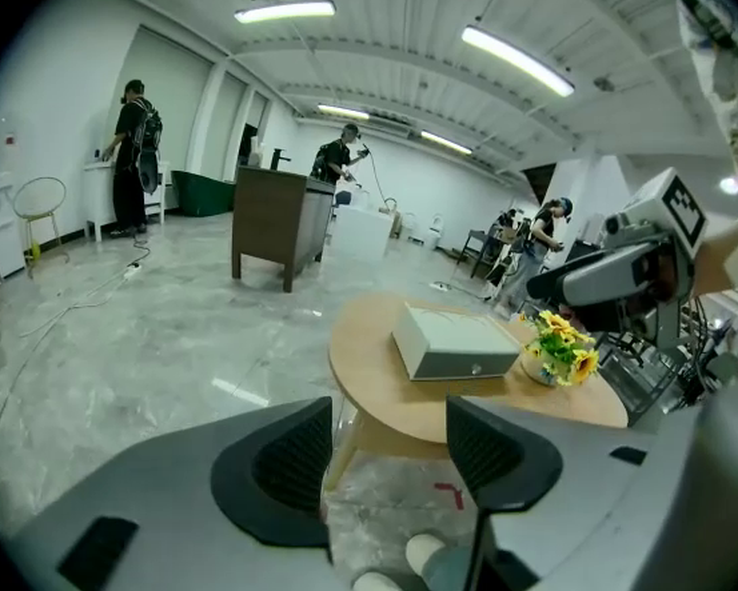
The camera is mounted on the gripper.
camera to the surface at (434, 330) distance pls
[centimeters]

34.3 centimeters or so.

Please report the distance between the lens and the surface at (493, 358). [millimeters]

Looks like 332 millimeters.

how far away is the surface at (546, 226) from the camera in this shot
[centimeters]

Looks like 155.7 centimeters.

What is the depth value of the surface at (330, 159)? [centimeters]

I'd estimate 252.2 centimeters.

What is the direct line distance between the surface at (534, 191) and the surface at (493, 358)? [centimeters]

Estimated: 556.1 centimeters.

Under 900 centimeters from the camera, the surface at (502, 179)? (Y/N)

Y.

